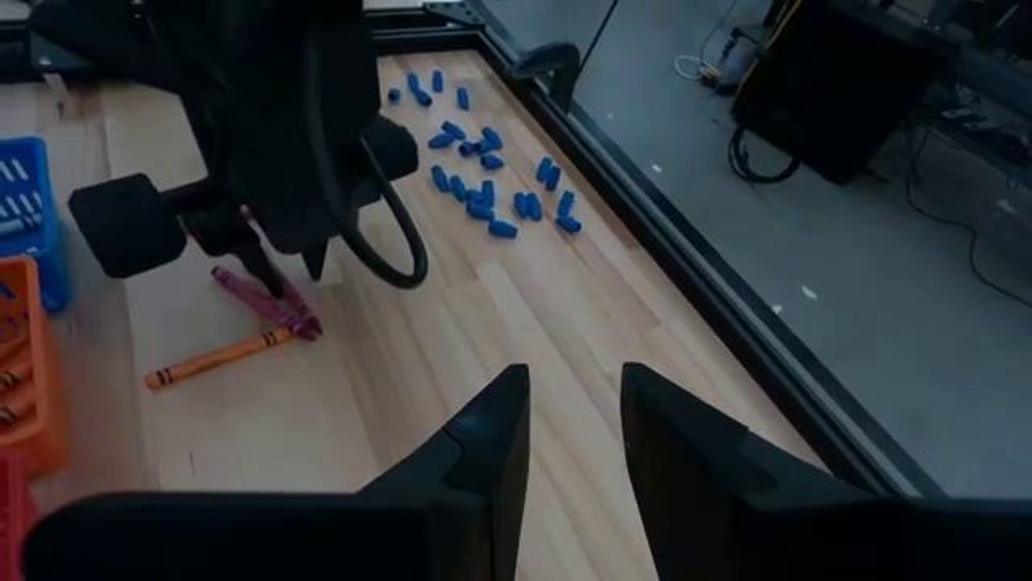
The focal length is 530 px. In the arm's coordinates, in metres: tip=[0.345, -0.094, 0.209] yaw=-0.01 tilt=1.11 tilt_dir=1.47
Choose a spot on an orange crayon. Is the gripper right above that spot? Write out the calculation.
Orange crayon: pixel (191, 368)
Going straight down, the gripper lands: below the image
Offset right in the image ≈ -0.179 m
Offset up in the image ≈ 0.118 m
Image right, in the arm's axes = (cos(yaw), sin(yaw)) = (cos(-0.01), sin(-0.01)) = (1.000, -0.010)
Image up, in the arm's axes = (-sin(yaw), cos(yaw)) = (0.010, 1.000)
Move = offset right × image right + offset up × image up = -0.179 × (1.000, -0.010) + 0.118 × (0.010, 1.000) = (-0.178, 0.120) m
Target = tip + move = (0.345, -0.094) + (-0.178, 0.120) = (0.167, 0.026) m
Length of the move = √((-0.178)² + 0.120²) = 0.215 m
Lined up (within 0.02 m)? 0.215 ≥ 0.02, so no
